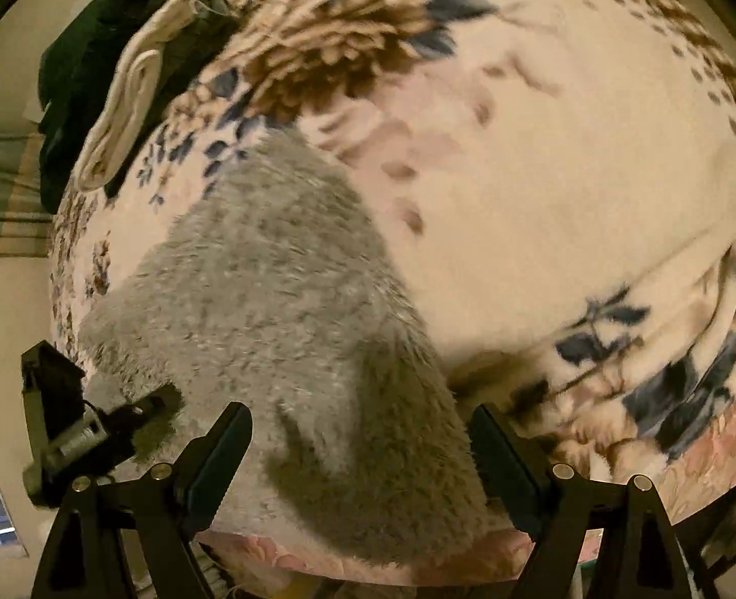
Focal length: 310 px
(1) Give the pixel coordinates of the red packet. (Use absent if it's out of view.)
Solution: absent
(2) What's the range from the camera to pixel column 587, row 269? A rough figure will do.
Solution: 10 centimeters
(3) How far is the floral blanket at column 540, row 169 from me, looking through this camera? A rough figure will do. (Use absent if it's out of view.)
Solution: 11 centimeters
